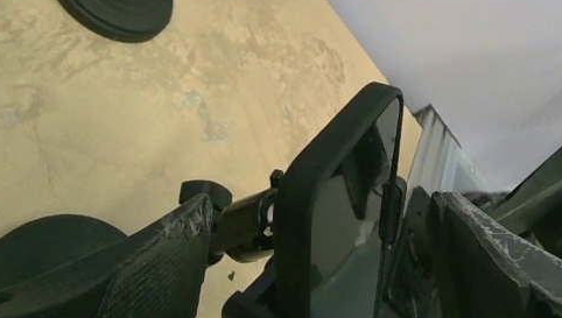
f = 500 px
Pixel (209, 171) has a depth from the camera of 464 mm.
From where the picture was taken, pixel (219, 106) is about 502 mm away.
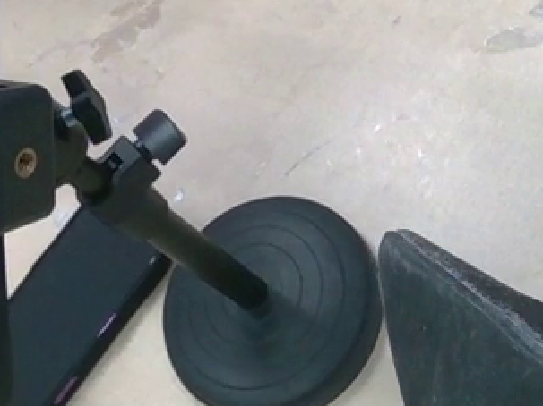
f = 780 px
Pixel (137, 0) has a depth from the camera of 537 mm.
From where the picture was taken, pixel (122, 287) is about 421 mm away.
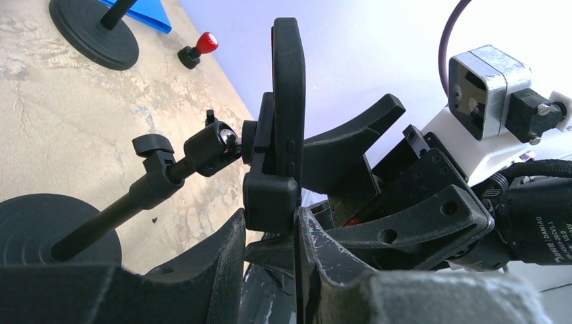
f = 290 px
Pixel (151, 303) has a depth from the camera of 32 mm.
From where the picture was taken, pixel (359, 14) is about 662 mm away.
